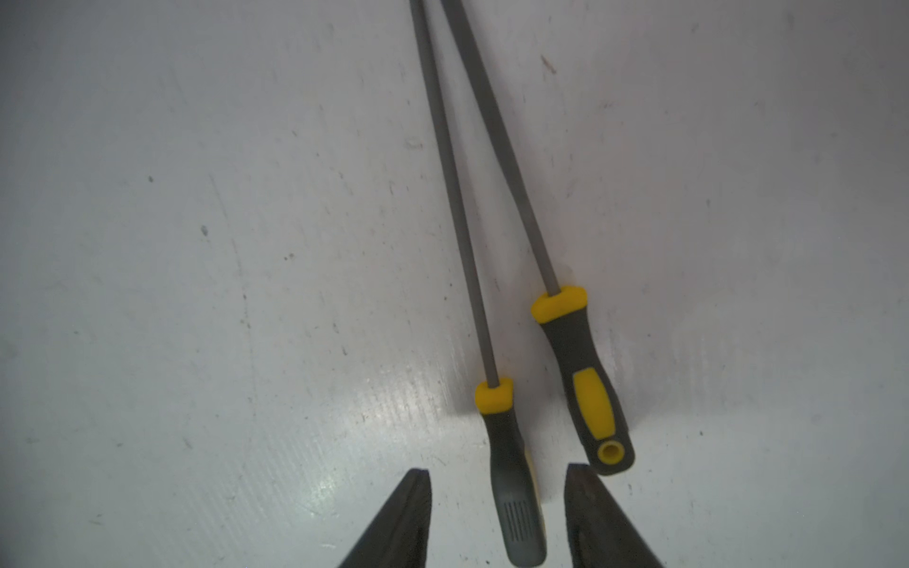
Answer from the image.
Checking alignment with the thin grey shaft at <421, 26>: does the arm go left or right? left
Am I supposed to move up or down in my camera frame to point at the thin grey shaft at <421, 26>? up
